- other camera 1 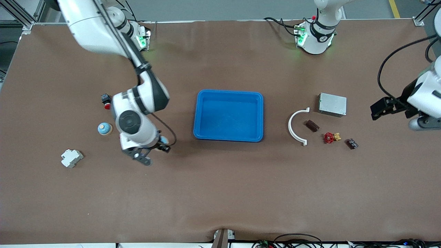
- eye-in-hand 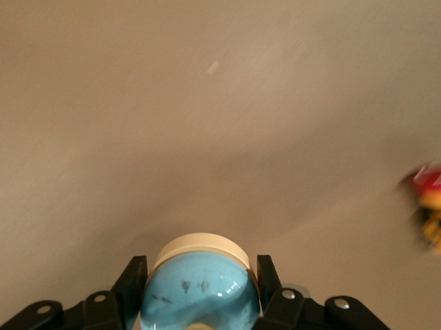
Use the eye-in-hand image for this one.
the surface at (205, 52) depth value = 23.1 centimetres.
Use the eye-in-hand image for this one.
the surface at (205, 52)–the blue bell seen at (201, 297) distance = 18.9 centimetres.
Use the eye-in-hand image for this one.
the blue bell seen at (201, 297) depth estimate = 11.8 centimetres.
